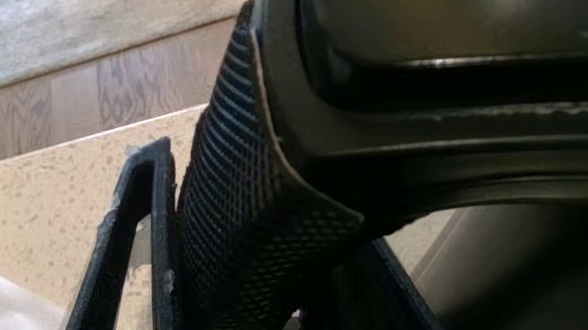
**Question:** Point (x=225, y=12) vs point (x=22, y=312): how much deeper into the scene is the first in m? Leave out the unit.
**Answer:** 1.53

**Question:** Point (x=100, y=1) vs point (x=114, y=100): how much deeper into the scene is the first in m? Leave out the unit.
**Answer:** 0.26

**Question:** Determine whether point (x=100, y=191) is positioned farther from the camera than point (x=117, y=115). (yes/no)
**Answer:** No.

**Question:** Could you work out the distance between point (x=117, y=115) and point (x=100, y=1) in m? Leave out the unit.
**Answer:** 0.51

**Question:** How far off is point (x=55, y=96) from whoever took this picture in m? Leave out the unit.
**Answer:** 1.70

